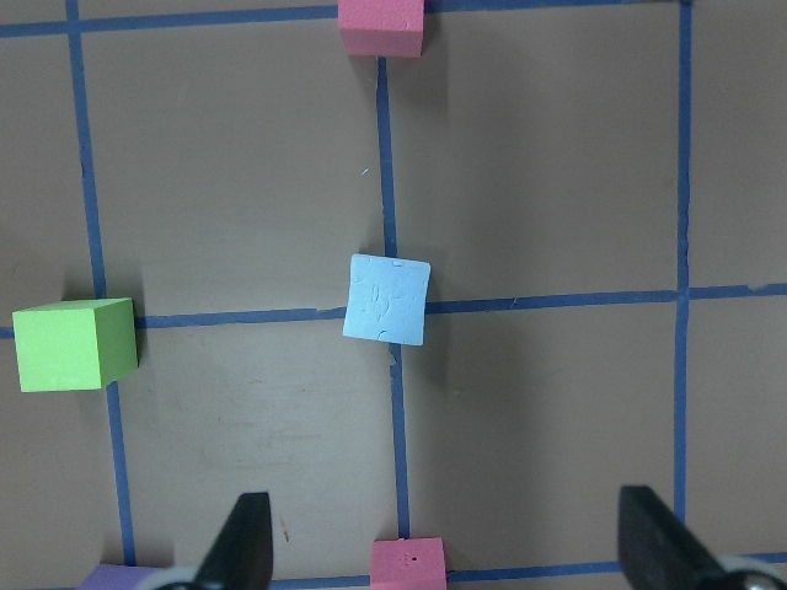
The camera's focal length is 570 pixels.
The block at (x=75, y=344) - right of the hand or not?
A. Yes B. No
B. No
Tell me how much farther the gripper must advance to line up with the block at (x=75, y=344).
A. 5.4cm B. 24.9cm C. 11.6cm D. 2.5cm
B. 24.9cm
